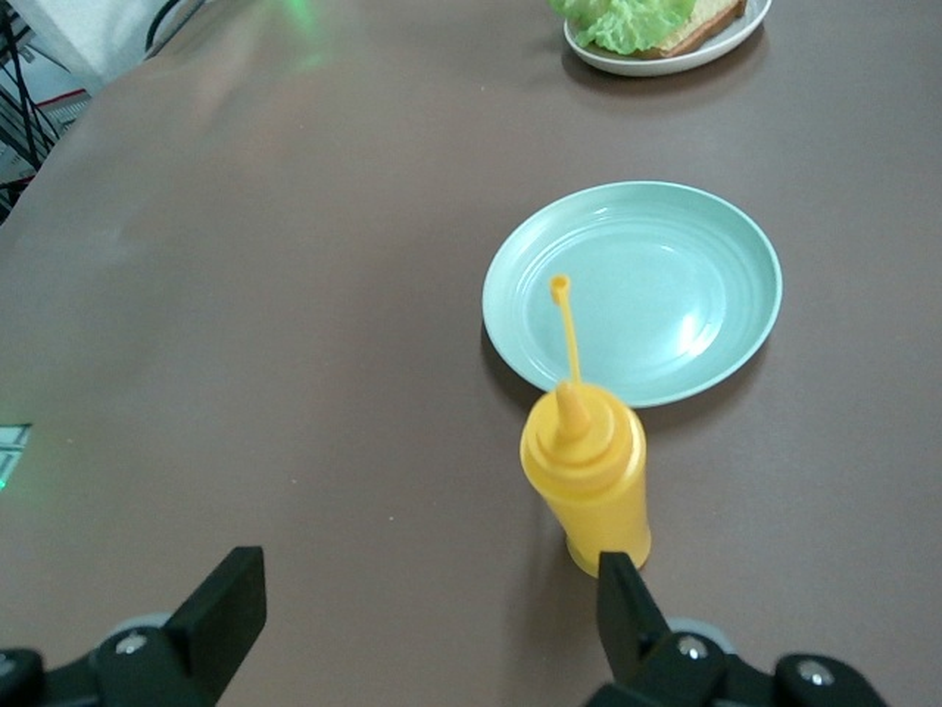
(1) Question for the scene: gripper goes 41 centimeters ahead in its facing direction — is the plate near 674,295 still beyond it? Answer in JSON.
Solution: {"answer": false}
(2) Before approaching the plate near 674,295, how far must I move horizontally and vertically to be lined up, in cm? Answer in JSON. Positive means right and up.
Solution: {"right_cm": 15.3, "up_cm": 7.5}
